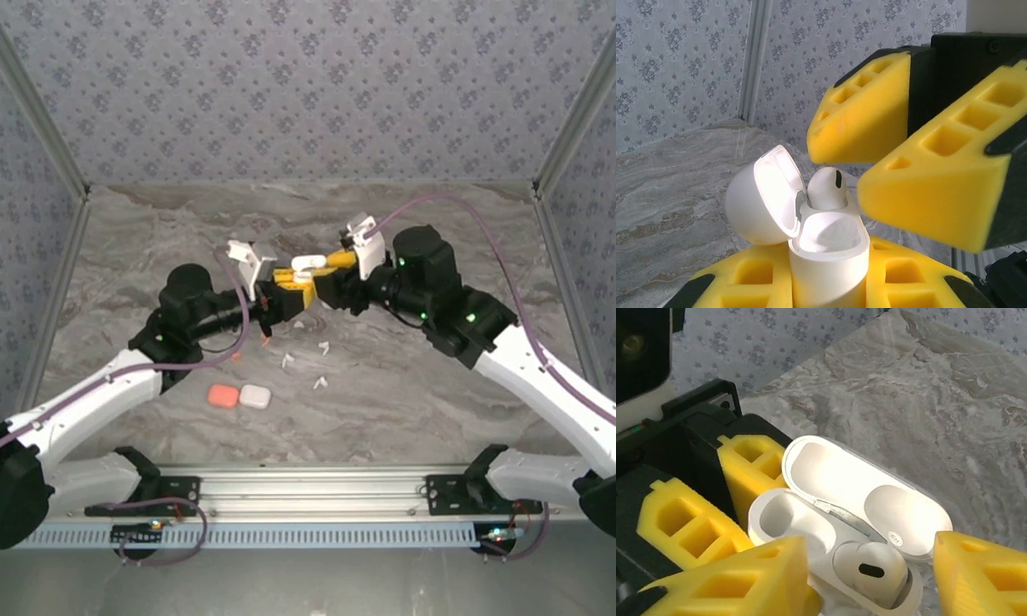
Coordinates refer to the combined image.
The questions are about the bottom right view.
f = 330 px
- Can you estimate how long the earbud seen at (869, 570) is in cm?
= 2.2
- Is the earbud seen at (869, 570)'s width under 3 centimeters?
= yes
